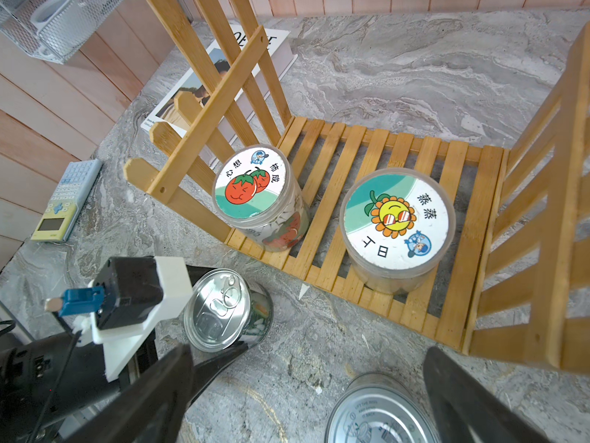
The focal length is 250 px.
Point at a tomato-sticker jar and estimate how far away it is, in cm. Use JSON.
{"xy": [258, 202], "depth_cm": 22.8}
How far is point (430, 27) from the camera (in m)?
0.407
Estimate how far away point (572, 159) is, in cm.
13.5
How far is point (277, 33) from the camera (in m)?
0.443
